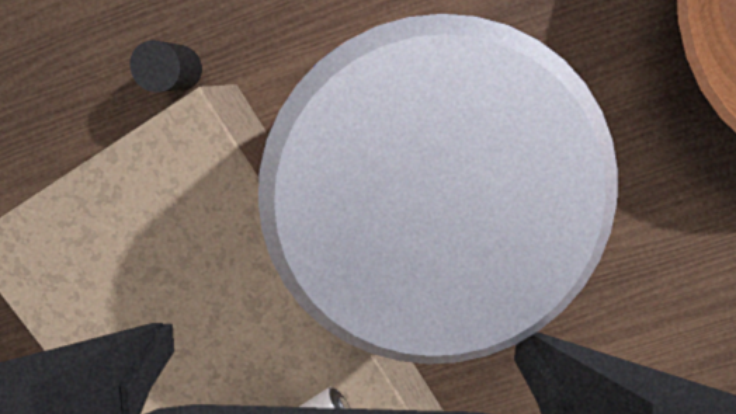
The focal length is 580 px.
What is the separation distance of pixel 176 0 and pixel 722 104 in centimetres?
18.9

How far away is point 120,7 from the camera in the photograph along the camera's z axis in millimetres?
211

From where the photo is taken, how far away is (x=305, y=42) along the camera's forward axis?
0.21 m

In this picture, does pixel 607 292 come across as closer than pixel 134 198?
No

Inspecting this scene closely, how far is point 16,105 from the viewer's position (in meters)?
0.22

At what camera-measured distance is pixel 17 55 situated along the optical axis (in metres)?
0.21

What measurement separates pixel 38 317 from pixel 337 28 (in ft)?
0.47

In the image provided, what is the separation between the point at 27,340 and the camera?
0.787ft

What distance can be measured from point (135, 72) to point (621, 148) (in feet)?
0.59

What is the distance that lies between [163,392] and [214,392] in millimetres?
17

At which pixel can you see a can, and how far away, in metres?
(437, 188), 0.116 metres

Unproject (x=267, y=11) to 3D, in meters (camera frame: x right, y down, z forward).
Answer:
(-0.037, -0.072, 0.212)

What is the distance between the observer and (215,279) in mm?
179

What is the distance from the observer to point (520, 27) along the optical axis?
21.5 cm

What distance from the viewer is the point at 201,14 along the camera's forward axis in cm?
21.2

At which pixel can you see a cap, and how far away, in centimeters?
(165, 66), 18.8 centimeters

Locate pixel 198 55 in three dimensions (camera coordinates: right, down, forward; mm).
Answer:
(-64, -57, 215)

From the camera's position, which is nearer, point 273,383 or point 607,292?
point 273,383

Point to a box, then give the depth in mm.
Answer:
(181, 267), 178 mm
